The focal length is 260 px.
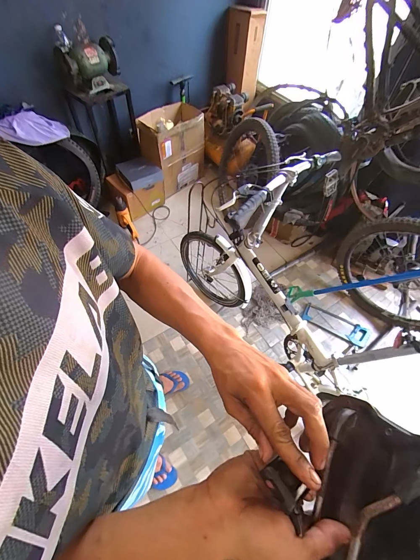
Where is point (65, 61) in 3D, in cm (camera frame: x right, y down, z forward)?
(-70.0, -106.1, 128.4)

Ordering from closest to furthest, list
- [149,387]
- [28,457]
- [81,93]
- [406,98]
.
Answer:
[28,457]
[149,387]
[406,98]
[81,93]

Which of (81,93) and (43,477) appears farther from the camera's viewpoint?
(81,93)

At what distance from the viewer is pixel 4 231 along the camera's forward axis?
20.4 cm

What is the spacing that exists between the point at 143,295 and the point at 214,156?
190.9cm

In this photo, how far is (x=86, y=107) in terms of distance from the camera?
4.570 feet

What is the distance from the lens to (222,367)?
0.302 m

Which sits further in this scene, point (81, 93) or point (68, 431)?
point (81, 93)

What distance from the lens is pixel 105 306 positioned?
326mm

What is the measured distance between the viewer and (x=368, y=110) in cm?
101.9

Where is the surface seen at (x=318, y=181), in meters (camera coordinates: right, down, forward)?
(0.599, -0.544, 1.456)

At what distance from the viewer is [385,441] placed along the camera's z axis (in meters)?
0.255

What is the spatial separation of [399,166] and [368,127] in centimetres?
19.5

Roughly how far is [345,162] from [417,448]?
3.879ft

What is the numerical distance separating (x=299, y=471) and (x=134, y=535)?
0.179 metres

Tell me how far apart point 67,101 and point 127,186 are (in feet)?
1.672

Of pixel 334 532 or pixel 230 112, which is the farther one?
pixel 230 112

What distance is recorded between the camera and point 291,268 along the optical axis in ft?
5.864

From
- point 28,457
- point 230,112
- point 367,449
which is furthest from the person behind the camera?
point 230,112

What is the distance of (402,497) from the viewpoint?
0.699 ft

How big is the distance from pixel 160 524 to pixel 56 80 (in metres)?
1.830

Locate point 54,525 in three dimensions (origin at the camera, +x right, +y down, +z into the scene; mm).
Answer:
(-125, 198, 213)

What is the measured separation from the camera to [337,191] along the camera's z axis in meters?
1.474
